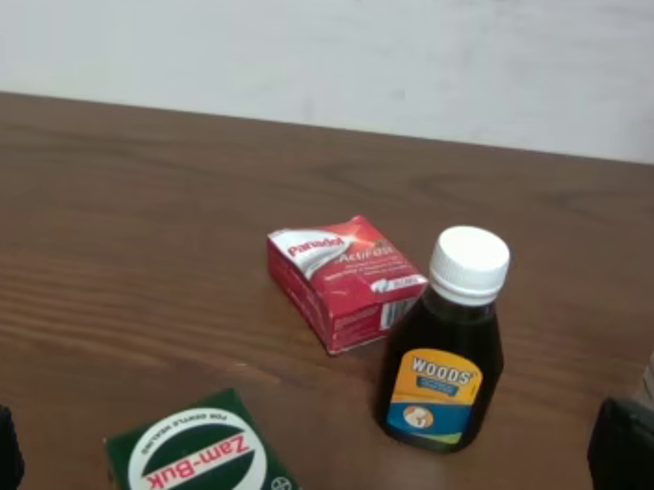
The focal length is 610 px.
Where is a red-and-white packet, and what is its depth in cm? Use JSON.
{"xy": [342, 271], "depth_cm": 35.1}
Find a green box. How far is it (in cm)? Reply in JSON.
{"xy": [209, 489], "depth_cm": 23.7}
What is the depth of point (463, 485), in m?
0.276
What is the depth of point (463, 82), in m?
0.572
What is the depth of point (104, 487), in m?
0.263
